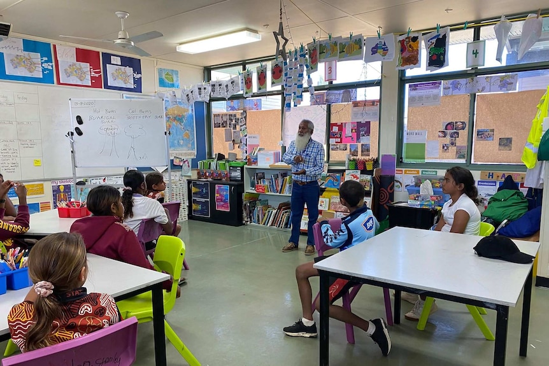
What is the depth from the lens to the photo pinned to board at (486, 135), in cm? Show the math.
Opposite edges: (475, 134), (494, 134)
Real size across the line of sight ≈ 22.4 cm
Size in pixels = 494 − 475 = 19 px
Focal length ≈ 380 px
Depth = focal length × real size ÷ size in pixels = 380 × 22.4 ÷ 19 = 448.0 cm
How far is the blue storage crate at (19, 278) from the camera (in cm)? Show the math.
Opposite edges: (6, 287), (31, 280)
Real size across the line of sight ≈ 11.0 cm
Size in pixels = √((31 − 6)² + (287 − 280)²) = 26 px
Depth = focal length × real size ÷ size in pixels = 380 × 11.0 ÷ 26 = 160.8 cm
